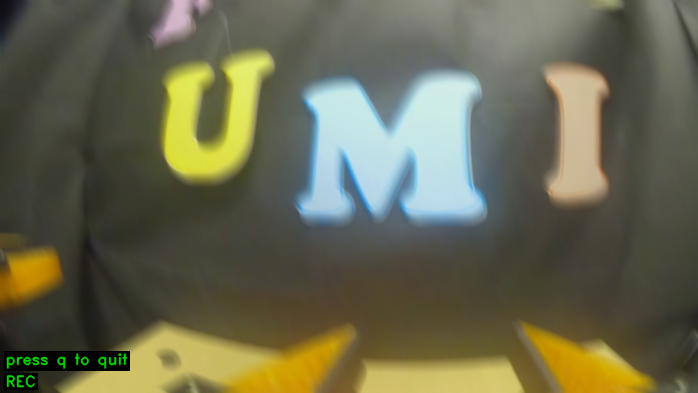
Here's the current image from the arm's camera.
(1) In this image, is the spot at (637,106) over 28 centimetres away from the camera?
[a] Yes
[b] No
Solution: a
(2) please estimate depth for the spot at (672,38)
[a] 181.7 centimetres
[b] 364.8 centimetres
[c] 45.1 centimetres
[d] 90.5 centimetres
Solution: c
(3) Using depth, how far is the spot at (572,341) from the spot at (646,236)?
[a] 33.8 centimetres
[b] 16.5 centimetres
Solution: a
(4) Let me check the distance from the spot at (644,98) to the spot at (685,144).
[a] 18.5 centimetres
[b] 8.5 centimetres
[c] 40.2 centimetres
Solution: a
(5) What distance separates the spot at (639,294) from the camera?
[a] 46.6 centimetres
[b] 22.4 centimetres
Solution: a
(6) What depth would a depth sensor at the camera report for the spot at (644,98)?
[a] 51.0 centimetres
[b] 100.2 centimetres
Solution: a
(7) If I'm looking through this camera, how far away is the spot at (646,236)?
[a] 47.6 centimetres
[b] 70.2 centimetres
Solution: a
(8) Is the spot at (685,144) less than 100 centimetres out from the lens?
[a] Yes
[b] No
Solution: a
